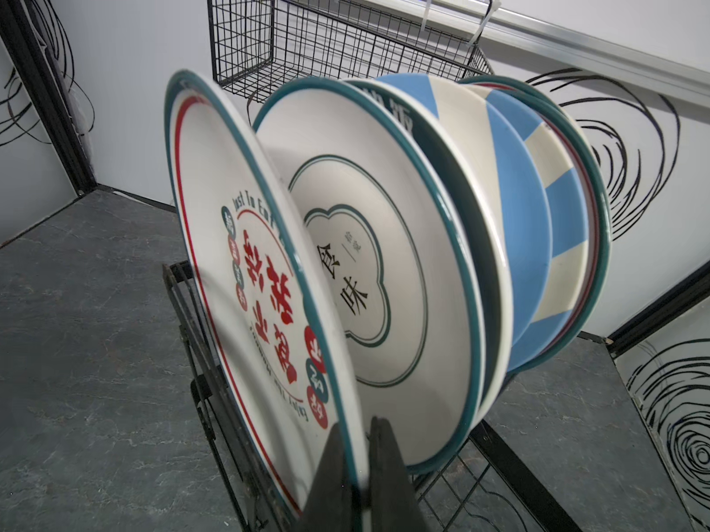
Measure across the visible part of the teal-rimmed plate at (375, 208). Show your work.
True span ≈ 13.8 cm
Opposite edges: (321, 78), (459, 447)
Span in pixels = √((459 − 321)² + (447 − 78)²) = 394 px
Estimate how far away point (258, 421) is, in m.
0.192
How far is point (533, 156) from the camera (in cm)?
15.9
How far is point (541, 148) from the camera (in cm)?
15.8
